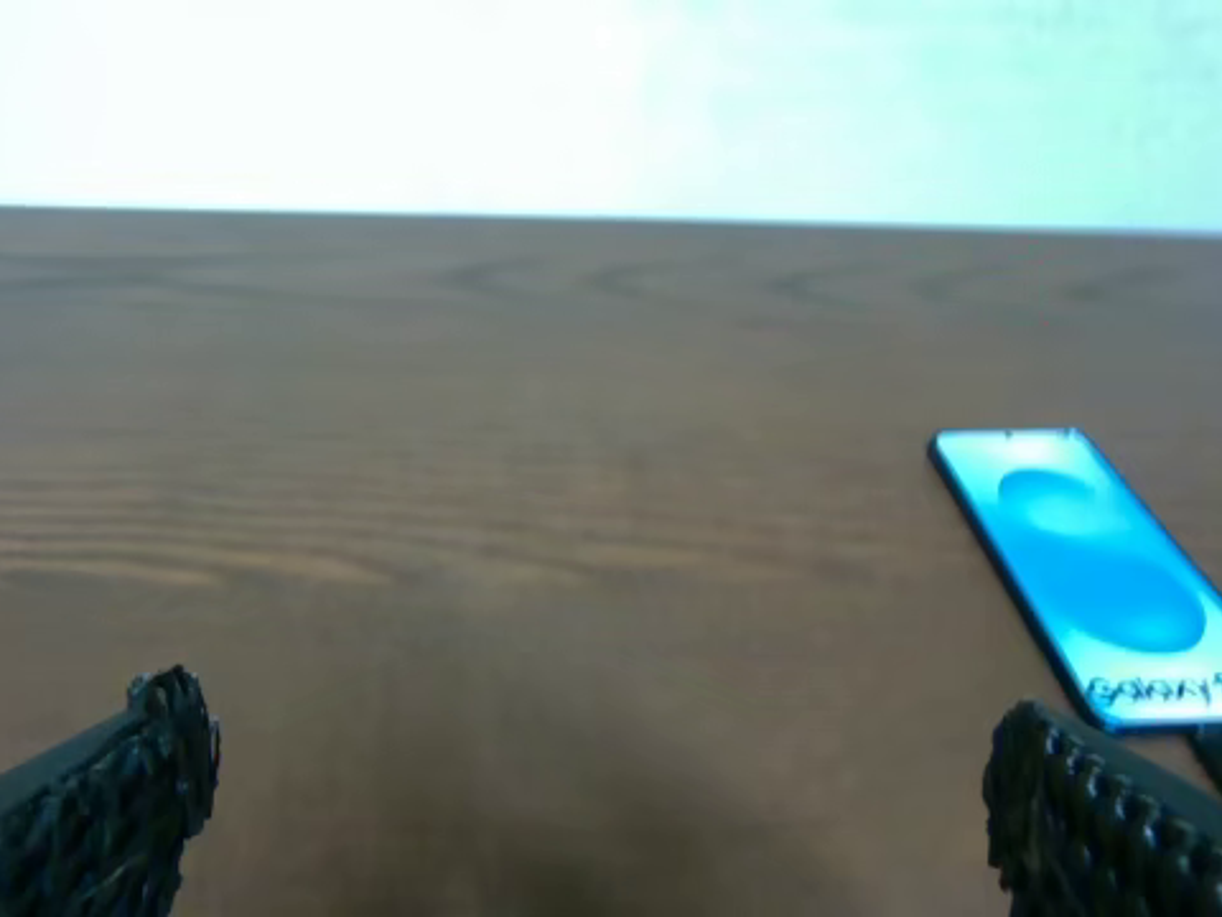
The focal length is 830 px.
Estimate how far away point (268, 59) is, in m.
0.516
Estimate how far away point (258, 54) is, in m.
0.513
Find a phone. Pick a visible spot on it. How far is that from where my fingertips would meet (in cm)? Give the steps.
Where the fingertips would meet: pixel (593, 752), depth ~ 9.5 cm
Phone: pixel (1164, 666), depth ~ 27.9 cm
Ahead = object depth - fingertip depth = 27.9 - 9.5 = 18.4 cm
Right of the fingertips ~ 19.3 cm
Down from the fingertips ~ 3.7 cm
Straight-line distance = sqrt(ahead**2 + right**2 + down**2) = sqrt(18.4**2 + 19.3**2 + 3.7**2) = 26.9 cm
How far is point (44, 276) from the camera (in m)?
0.484
